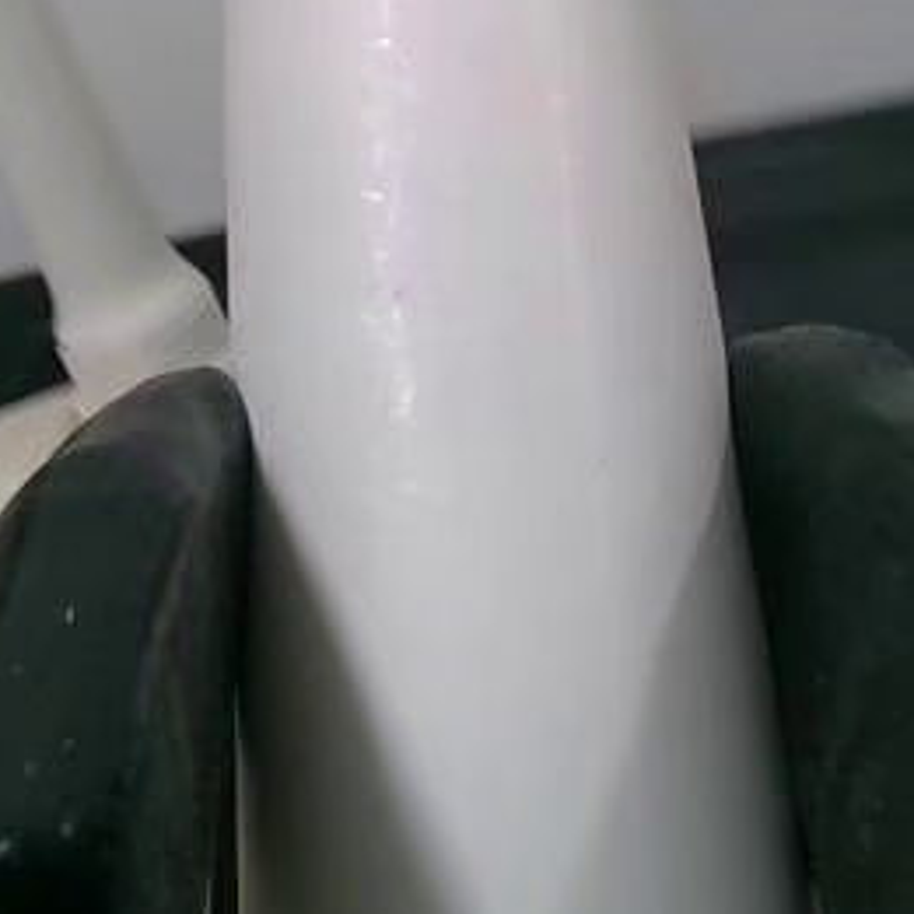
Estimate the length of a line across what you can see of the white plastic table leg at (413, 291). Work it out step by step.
Physical size: about 2.9 cm
Edge pixels: (236, 295), (709, 287)
Size in the image = sqrt((709 - 236)^2 + (295 - 287)^2) = 473 px
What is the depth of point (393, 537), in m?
0.079
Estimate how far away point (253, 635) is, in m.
0.082
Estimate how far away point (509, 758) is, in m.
0.073
